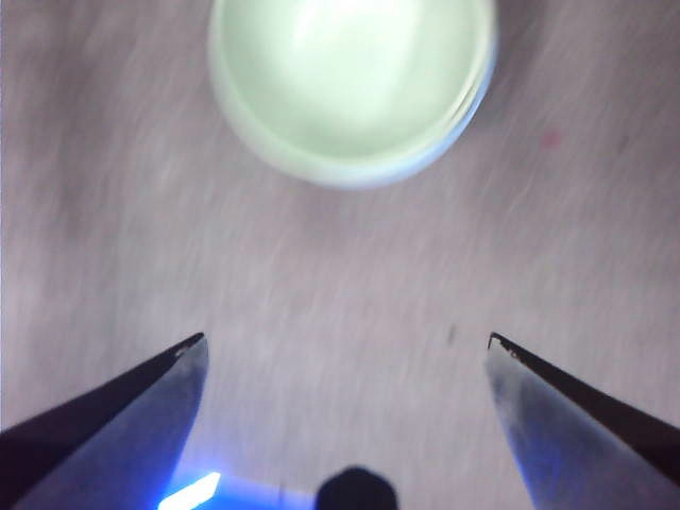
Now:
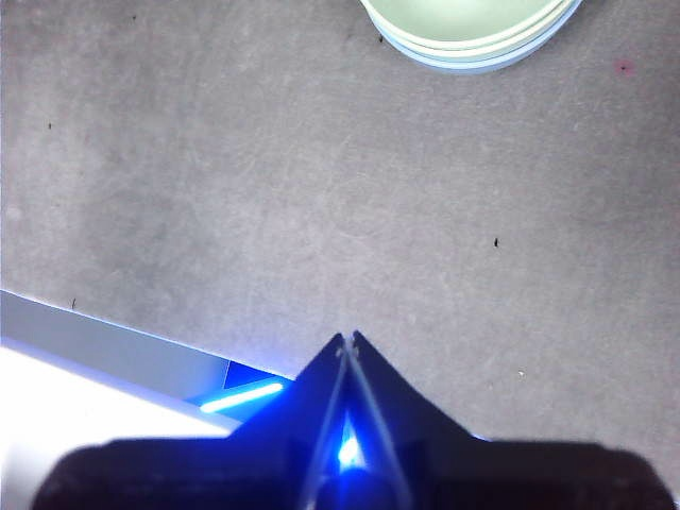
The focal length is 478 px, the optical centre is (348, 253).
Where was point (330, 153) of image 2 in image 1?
[268, 257]
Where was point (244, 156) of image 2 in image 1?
[182, 269]
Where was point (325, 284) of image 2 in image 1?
[282, 394]
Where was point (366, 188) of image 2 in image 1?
[308, 290]
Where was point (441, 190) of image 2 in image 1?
[385, 285]
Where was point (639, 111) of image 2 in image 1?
[573, 182]
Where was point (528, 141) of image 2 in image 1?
[465, 226]
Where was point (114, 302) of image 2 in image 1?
hidden
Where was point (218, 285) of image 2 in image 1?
hidden
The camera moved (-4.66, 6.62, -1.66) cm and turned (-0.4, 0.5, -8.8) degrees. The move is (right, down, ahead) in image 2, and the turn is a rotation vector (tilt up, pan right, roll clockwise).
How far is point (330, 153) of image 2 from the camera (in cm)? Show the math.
Same point in image 1: (268, 257)
Lens distortion: small
Corrected for the turn = (268, 257) rotated by (0.4, -0.5, 8.8) degrees = (264, 241)
Disparity in y = 241 - 153 = 88 px
Pixels from centre = 241 - 253 = -12 px
Depth = (focal length * move down - pixels from centre * move ahead) / disparity = (478 * 6.62 - (-12) * (-1.66)) / 88 = (3164.36 - 19.92) / 88 = 3144.44 / 88 = 35.7 cm
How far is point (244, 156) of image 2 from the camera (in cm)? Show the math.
Same point in image 1: (182, 269)
Lens distortion: small
Corrected for the turn = (182, 269) rotated by (0.4, -0.5, 8.8) degrees = (177, 240)
Disparity in y = 240 - 156 = 84 px
Pixels from centre = 240 - 253 = -13 px
Depth = (focal length * move down - pixels from centre * move ahead) / disparity = (478 * 6.62 - (-13) * (-1.66)) / 84 = (3164.36 - 21.58) / 84 = 3142.78 / 84 = 37.4 cm
